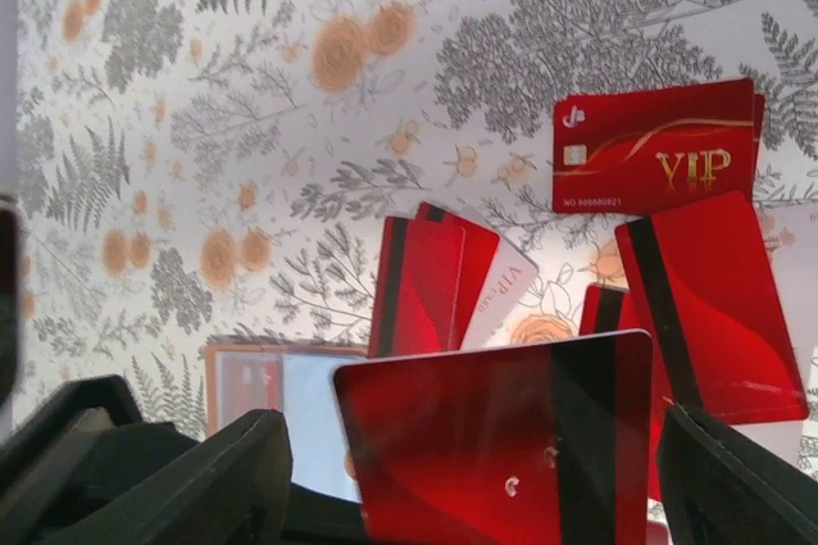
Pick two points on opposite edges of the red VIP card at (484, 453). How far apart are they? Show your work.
Real size ≈ 5.1 cm
Endpoints: (355, 469), (645, 435)
Apparent size = √((645 − 355)² + (469 − 435)²) = 292 px
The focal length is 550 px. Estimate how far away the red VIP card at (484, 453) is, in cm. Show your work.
Depth = focal length × real size ÷ apparent size = 550 × 5.1 ÷ 292 = 9.6 cm
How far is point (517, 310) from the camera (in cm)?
27.2
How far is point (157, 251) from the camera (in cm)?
43.8
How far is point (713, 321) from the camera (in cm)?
22.3
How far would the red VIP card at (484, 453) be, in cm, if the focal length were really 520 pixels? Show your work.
Depth = focal length × real size ÷ apparent size = 520 × 5.1 ÷ 292 = 9.1 cm
